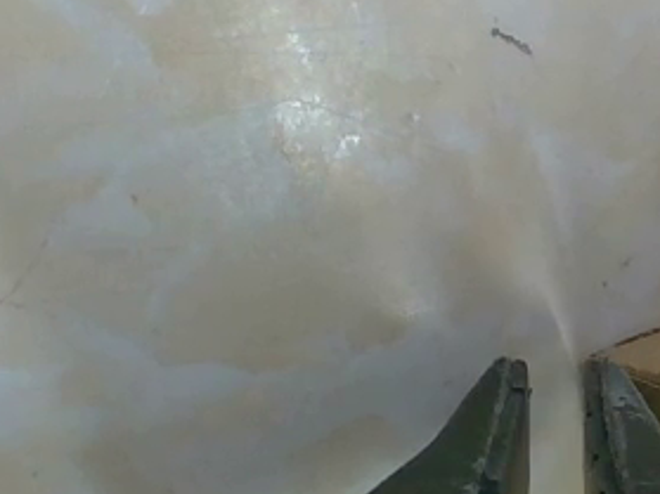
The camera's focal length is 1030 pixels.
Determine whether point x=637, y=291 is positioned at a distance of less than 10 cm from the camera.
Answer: No
